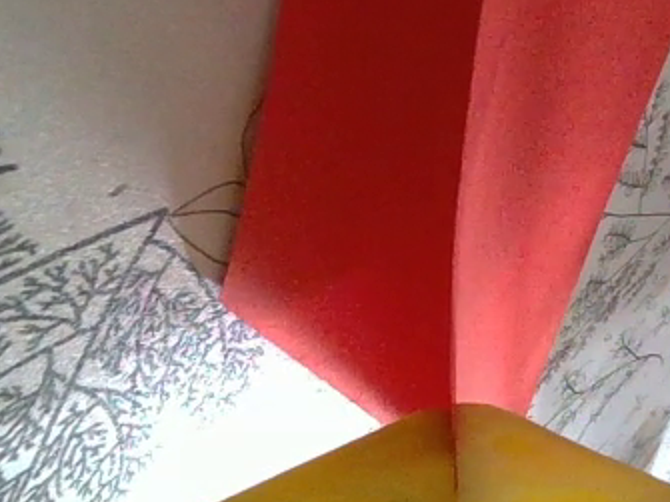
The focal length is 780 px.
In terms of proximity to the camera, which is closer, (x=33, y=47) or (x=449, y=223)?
(x=33, y=47)

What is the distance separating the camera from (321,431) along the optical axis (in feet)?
0.45

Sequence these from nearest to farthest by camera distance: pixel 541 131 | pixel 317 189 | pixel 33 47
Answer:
pixel 33 47, pixel 317 189, pixel 541 131

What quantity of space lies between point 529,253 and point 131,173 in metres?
0.07

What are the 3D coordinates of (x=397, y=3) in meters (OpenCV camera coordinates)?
(0.006, -0.025, 0.077)

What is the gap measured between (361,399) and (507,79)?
0.05 metres

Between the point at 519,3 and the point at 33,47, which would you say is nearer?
the point at 33,47

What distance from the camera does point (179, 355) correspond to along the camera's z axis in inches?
3.96

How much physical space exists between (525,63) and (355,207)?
0.03m

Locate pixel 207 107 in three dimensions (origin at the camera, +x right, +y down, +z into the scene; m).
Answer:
(-0.013, -0.015, 0.081)

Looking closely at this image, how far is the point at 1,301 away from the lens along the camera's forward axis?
0.259ft

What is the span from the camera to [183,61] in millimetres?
76

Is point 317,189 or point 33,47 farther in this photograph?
point 317,189

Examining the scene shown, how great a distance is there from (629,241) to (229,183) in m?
0.14

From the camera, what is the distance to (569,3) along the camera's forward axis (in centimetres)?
10.2

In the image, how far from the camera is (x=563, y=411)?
0.24m

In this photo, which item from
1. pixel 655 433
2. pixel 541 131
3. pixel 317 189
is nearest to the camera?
pixel 317 189

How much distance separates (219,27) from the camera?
0.08 m

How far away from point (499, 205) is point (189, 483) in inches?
2.32

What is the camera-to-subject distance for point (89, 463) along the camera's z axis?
0.10 meters

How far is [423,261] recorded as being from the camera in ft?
0.30

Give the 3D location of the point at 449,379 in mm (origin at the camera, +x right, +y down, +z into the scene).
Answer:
(14, 16, 99)

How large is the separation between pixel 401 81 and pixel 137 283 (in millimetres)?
36
